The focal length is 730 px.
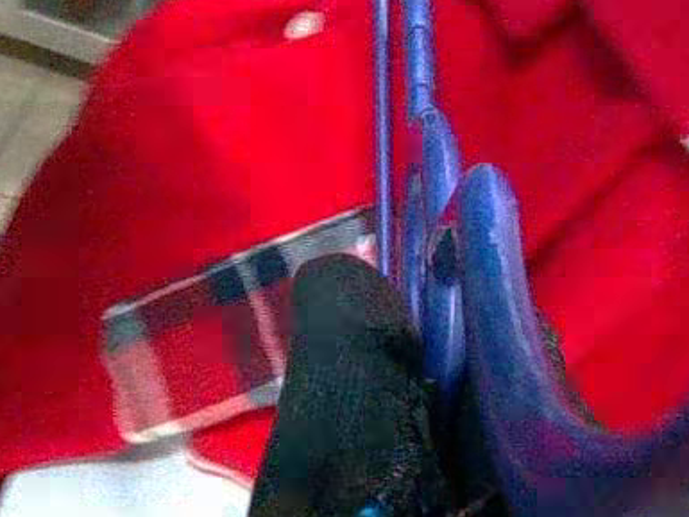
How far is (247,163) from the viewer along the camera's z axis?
0.676 feet

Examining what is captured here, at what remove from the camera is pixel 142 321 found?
0.209m

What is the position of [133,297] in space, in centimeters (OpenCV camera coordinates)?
(-6.1, 1.1, 21.2)

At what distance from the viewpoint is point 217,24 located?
10.15 inches

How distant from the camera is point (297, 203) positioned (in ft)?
0.660

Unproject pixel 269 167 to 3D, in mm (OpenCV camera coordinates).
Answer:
(-21, -26, 205)

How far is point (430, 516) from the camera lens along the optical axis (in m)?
0.063

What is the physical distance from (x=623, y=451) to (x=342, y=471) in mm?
23

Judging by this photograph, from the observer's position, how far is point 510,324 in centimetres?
6.7

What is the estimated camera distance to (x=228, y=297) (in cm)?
20.1

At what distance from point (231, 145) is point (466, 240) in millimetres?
145

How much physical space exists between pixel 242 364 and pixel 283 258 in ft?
0.102

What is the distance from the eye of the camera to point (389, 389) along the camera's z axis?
2.66 inches

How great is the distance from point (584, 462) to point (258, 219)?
149 mm

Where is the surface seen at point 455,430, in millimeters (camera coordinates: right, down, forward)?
(11, 17, 73)

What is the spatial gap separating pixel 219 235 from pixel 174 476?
8.2cm

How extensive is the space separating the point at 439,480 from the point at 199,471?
184 millimetres

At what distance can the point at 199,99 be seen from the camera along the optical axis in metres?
0.212
